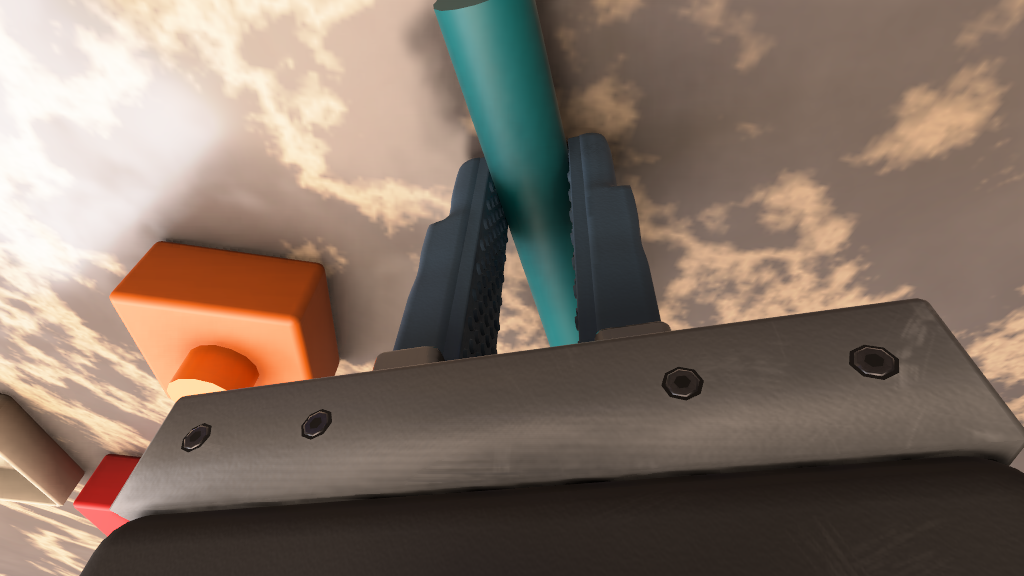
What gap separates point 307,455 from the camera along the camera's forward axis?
69 millimetres

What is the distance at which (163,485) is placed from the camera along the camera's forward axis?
0.237 feet

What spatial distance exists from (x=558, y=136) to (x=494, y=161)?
0.017 meters

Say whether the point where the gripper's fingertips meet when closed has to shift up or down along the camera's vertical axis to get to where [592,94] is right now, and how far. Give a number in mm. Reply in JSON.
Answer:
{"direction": "up", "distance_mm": 18}

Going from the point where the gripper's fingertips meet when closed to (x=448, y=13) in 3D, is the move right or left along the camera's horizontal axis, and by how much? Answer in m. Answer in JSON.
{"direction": "left", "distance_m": 0.021}

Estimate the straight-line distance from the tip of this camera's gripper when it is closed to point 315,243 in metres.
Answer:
0.083

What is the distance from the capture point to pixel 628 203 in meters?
0.112

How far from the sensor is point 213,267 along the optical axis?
174 mm

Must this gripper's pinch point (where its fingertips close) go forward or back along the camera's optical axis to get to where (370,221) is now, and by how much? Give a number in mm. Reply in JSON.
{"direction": "forward", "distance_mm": 20}

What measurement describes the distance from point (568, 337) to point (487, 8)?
10.4 centimetres

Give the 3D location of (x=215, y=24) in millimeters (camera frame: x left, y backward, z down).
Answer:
(75, -129, -67)

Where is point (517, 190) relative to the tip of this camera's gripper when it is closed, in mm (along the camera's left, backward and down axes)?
(6, 17, 8)

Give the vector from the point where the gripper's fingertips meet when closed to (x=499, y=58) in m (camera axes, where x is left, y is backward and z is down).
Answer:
(0.010, 0.041, -0.016)

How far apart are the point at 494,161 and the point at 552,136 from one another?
0.052 ft

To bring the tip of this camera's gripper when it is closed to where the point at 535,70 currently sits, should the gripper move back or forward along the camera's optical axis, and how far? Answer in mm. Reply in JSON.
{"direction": "back", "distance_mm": 36}

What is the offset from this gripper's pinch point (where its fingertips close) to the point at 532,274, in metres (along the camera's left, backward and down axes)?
(0.001, -0.006, 0.029)

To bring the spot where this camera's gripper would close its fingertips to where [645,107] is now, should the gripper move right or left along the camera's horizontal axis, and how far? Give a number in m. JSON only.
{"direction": "right", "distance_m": 0.029}

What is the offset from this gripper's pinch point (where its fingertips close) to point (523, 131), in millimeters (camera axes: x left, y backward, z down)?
(5, 29, -4)

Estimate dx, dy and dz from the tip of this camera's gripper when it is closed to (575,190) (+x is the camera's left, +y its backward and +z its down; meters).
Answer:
(-0.008, 0.029, 0.010)

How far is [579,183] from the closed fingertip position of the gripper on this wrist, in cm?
3.0
